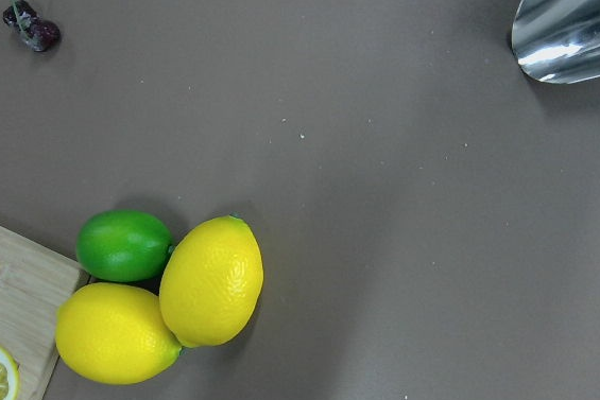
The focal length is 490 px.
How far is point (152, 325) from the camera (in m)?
0.33
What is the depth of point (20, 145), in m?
0.42
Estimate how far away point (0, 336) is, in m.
0.38
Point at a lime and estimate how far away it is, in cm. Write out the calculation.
Position in the image: (123, 246)
Endpoints: (76, 246), (171, 246)
Apparent size = 171 − 76 = 95 px
True size ≈ 6.5 cm
Depth = focal length × true size / apparent size = 490 × 6.5 / 95 = 33.5 cm
